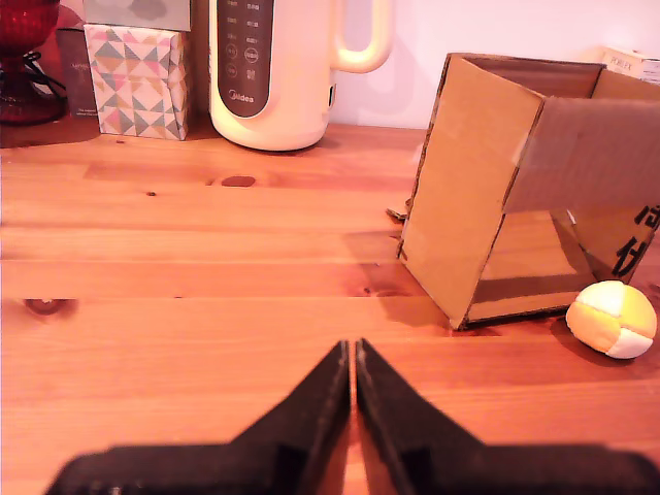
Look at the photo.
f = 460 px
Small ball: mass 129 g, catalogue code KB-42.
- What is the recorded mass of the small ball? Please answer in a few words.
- 129 g
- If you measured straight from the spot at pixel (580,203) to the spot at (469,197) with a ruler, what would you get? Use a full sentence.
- The distance separating the spot at pixel (580,203) and the spot at (469,197) is roughly 6.9cm.
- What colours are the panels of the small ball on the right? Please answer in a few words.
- Yellow and white
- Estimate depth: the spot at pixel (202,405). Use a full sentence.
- Seen from the camera, the spot at pixel (202,405) lies at a depth of 26.1cm.
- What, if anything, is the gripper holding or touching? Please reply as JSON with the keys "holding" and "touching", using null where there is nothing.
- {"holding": null, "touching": null}
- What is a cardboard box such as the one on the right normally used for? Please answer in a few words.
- Storing or transporting items
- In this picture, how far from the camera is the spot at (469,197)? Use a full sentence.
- The distance from the camera to the spot at (469,197) is 30.2cm.
